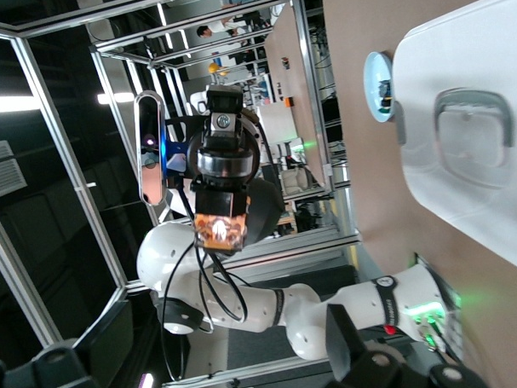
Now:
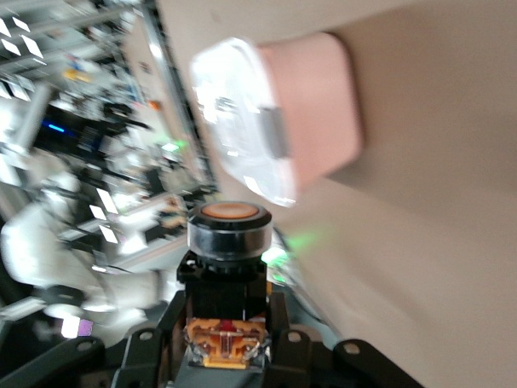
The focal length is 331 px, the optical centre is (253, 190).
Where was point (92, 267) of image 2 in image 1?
[213, 277]
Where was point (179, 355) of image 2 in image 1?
on the gripper
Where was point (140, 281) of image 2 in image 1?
[263, 303]
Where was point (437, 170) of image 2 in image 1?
out of view
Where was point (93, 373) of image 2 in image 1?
on the gripper
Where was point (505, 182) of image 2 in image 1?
out of view
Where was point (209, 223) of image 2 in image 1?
moved
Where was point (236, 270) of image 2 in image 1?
moved
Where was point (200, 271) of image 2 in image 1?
moved
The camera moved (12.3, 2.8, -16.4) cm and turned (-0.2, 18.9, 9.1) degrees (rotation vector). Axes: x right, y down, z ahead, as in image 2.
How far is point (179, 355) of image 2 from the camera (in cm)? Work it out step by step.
In image 1: it moves with the camera, so can't triangulate
Depth by eye ≈ 13.2 cm
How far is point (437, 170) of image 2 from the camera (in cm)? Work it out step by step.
In image 1: out of view, so can't triangulate
Depth by eye ≈ 38.5 cm
